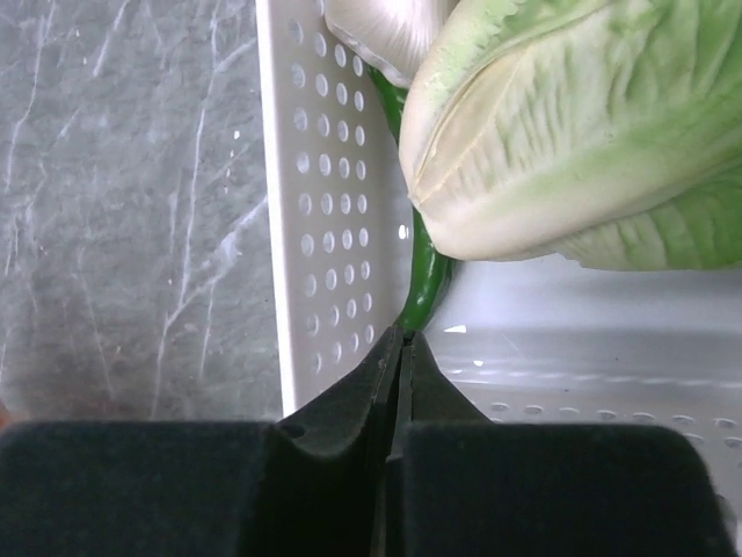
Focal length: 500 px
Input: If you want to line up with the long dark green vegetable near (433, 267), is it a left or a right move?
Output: right
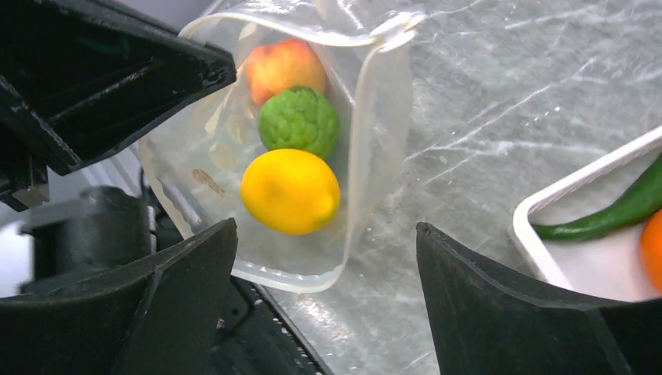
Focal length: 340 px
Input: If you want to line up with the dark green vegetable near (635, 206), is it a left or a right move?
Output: right
